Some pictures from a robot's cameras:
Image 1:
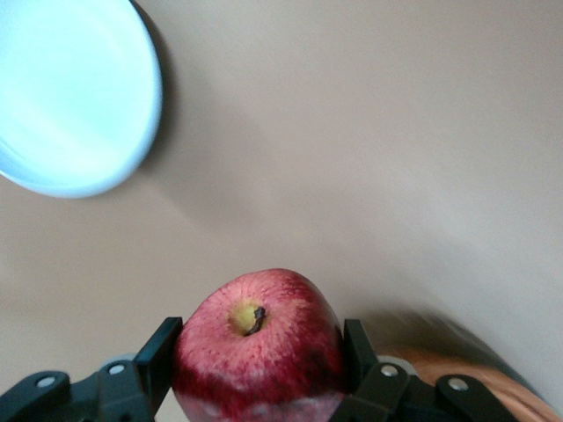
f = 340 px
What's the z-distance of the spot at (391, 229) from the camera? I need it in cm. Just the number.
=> 32.0
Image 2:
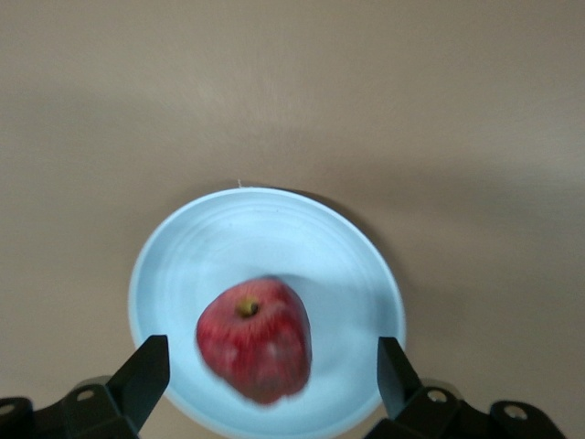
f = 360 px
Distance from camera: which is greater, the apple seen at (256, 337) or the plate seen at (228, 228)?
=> plate
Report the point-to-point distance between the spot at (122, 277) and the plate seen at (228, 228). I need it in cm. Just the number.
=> 10.6
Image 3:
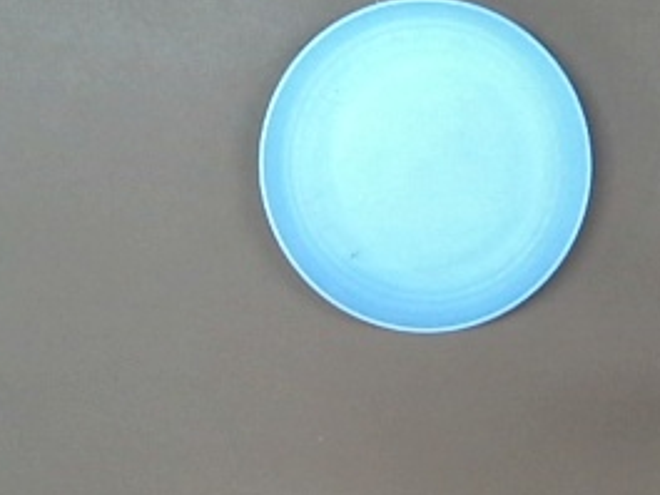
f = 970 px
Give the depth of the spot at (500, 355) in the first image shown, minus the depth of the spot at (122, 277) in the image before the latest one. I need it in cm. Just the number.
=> 6.3
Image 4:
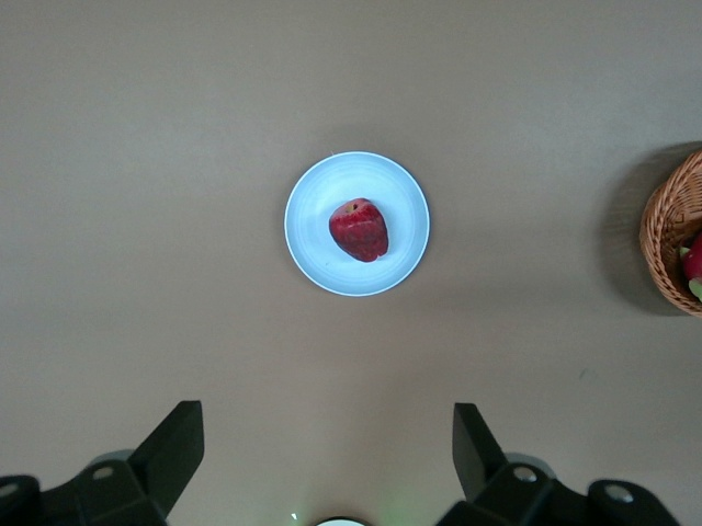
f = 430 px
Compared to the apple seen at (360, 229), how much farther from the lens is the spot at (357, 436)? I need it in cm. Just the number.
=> 14.1
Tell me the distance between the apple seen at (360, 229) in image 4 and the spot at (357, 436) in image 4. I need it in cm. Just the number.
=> 34.6
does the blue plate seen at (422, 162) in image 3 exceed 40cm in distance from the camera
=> Yep.
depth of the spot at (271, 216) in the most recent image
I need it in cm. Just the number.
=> 60.3
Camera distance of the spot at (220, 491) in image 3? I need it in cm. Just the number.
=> 65.1
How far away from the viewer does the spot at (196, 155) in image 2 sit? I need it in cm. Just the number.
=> 25.5
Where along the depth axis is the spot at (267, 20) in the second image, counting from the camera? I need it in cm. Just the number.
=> 22.7
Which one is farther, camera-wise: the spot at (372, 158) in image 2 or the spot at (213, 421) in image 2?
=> spot at (213, 421) in image 2
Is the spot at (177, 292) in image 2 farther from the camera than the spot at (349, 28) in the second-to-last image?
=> Nope.
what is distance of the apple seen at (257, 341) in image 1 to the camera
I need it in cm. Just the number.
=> 12.6
